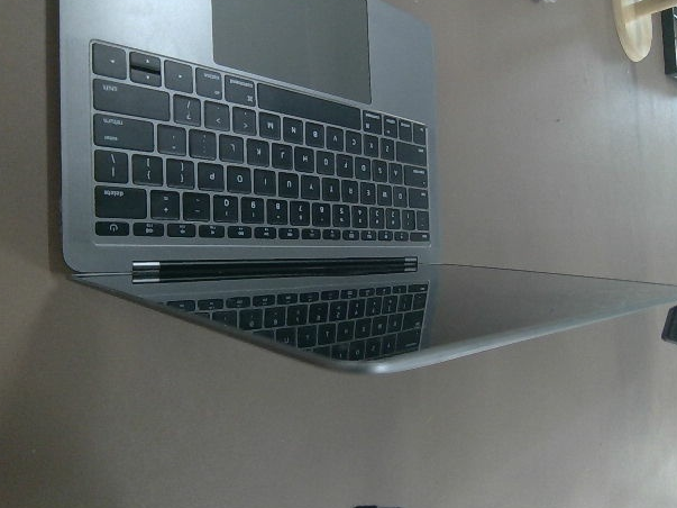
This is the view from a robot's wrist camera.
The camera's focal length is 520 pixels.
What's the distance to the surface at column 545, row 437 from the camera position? It's roughly 59.4 centimeters from the lens.
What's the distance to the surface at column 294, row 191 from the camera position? It's roughly 35.3 centimeters from the lens.
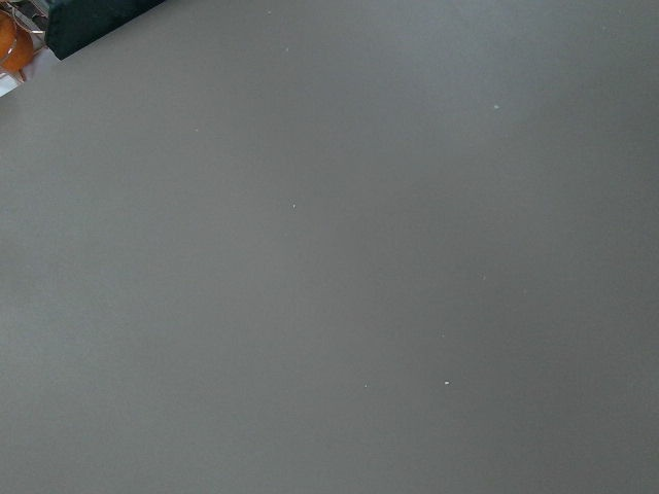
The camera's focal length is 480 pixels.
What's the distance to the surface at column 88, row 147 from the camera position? It's roughly 48.3 centimeters from the lens.
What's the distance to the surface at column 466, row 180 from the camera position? It's roughly 44.0 centimeters from the lens.
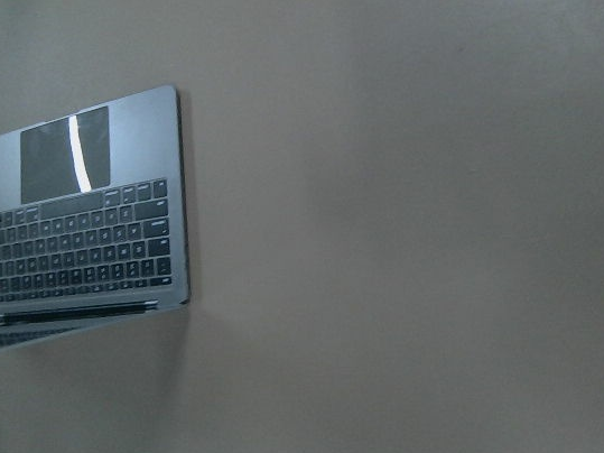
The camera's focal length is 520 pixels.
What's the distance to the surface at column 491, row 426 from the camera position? It's roughly 35.7 centimeters from the lens.
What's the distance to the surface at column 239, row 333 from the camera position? It's roughly 45.4 centimeters from the lens.
